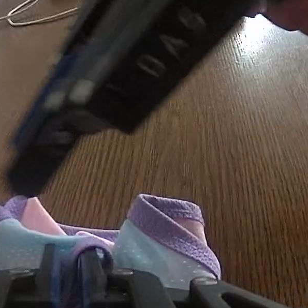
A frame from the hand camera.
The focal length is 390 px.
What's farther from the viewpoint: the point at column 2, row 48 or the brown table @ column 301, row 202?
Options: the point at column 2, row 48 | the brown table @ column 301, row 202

the point at column 2, row 48

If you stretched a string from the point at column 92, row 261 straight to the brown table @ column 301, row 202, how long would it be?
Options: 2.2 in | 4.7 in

4.7 in

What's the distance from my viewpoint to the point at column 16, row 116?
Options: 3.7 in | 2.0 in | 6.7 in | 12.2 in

12.2 in

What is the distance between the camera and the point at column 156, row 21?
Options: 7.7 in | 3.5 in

3.5 in

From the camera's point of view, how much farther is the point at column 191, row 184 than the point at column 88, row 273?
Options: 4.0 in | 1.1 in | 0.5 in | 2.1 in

4.0 in

